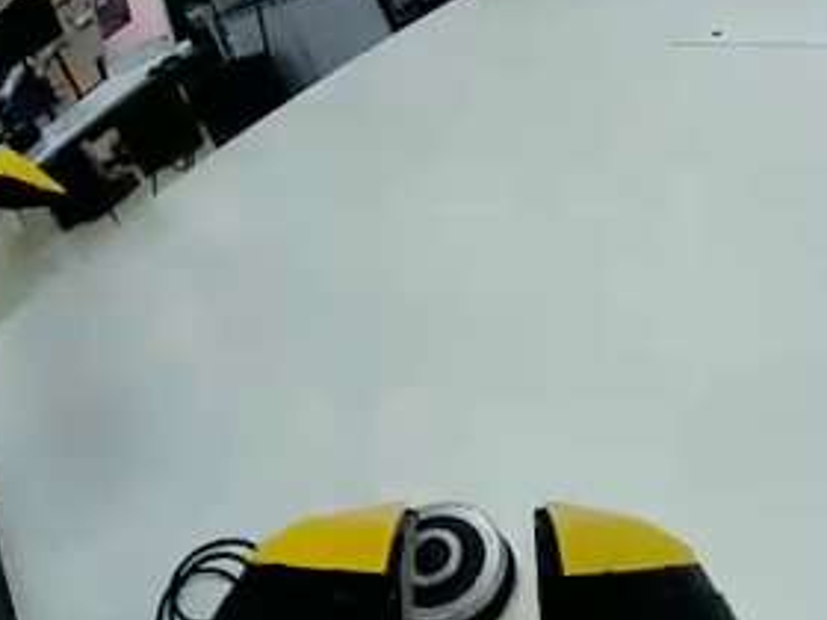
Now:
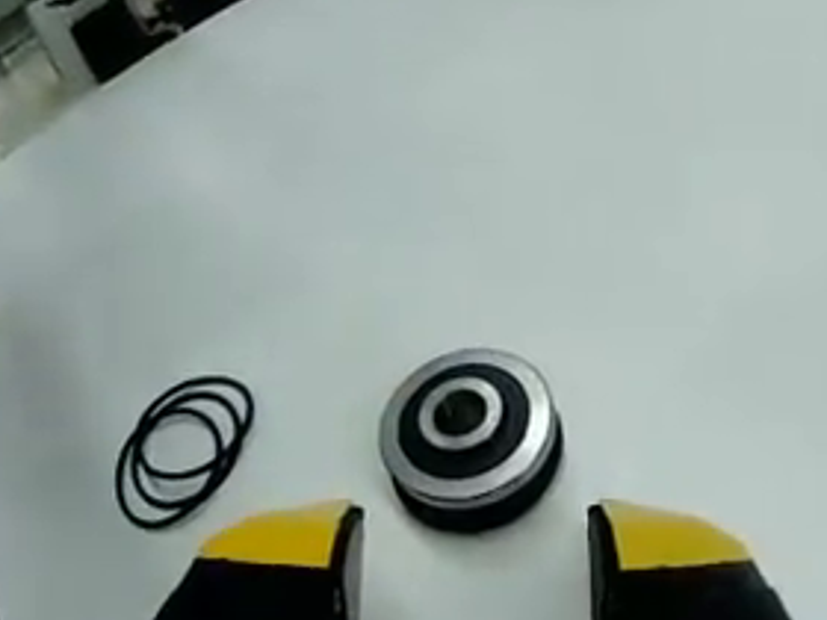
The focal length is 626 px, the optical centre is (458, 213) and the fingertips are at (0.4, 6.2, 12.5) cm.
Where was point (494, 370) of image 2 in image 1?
[456, 520]
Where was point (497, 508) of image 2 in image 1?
out of view
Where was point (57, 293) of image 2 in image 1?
[69, 458]
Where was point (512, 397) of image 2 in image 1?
[470, 541]
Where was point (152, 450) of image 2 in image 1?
[185, 602]
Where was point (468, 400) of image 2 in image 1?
[436, 546]
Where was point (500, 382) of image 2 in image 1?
[461, 530]
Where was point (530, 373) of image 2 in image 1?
[483, 520]
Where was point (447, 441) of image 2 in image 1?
[422, 578]
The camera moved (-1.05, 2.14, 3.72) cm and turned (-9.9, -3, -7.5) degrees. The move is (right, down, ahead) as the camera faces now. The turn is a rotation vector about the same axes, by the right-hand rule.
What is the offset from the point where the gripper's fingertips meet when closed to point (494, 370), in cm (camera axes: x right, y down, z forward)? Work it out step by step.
Match in image 1: (456, 520)
Lens distortion: too large to triangulate
Depth by eye ≈ 14.3 cm
Right of the camera = (x − centre x) × depth / focal length = (494 − 458) × 14.3 / 626 = 0.8 cm
Down from the camera = (y − centre y) × depth / focal length = (370 − 213) × 14.3 / 626 = 3.6 cm
From the fingertips = (right, down, depth) − fingertips = (0.8, 3.6, 14.3) − (0.4, 6.2, 12.5) = (0.4, -2.6, 1.8) cm
Between the fingers? no
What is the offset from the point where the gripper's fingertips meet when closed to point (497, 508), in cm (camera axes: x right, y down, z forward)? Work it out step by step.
Match in image 1: out of view, so can't triangulate
Depth by eye ≈ 12.6 cm
Right of the camera ≈ 0.9 cm
Down from the camera ≈ 6.5 cm
From the fingertips = (right, down, depth) − fingertips = (0.9, 6.5, 12.6) − (0.4, 6.2, 12.5) = (0.5, 0.3, 0.1) cm
Between the fingers? yes
